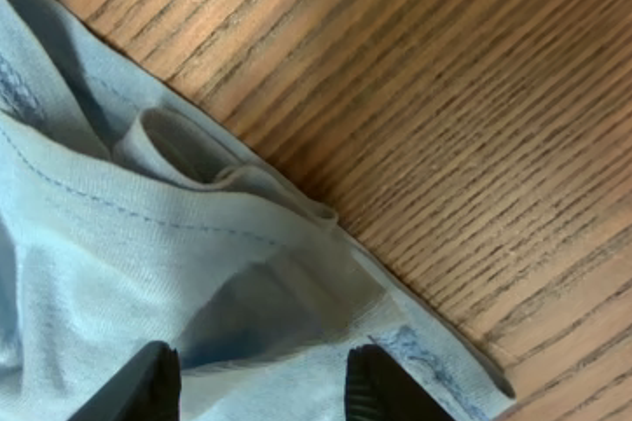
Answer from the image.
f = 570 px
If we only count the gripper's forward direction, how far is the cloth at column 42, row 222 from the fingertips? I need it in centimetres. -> Approximately 4.5 cm.
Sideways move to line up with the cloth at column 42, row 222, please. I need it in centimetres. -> About 5.2 cm to the left.
